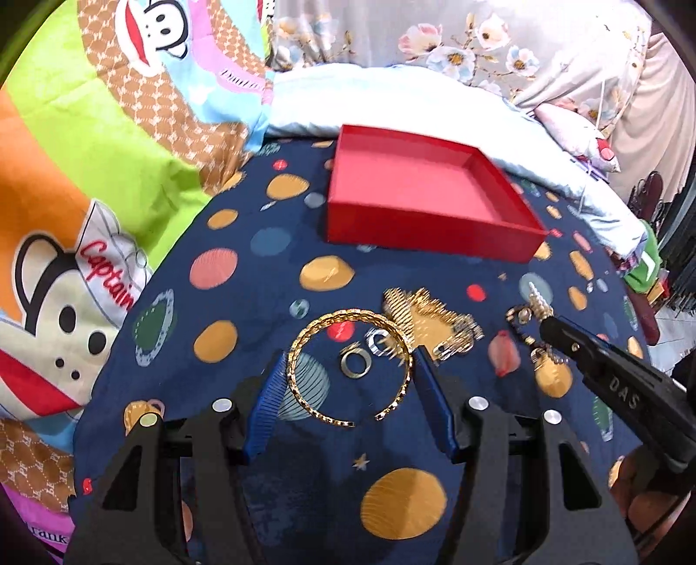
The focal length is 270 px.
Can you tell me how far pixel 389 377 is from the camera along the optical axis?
181 millimetres

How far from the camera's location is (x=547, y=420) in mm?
55

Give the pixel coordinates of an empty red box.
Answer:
(429, 204)

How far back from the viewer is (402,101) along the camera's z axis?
588mm

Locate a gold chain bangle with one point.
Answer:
(348,367)

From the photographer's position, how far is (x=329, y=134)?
1.372 ft

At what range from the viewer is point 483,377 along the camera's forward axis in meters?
0.18

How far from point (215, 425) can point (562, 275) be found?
384 mm

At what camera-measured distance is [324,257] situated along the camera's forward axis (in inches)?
9.73

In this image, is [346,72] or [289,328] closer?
[289,328]

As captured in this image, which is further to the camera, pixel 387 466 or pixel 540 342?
pixel 540 342

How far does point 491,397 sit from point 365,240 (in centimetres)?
18.1

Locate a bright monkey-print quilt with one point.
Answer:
(87, 217)

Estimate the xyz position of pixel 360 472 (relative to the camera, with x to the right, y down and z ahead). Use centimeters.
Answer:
(0.8, 11.9, 13.7)

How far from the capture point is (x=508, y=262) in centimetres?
27.0

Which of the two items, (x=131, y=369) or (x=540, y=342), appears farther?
(x=540, y=342)

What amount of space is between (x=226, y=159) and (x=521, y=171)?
0.55 m

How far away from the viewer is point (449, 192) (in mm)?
349

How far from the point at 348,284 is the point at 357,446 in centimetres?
13.1

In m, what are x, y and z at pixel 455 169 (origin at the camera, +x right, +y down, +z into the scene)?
(0.184, -0.194, 0.404)
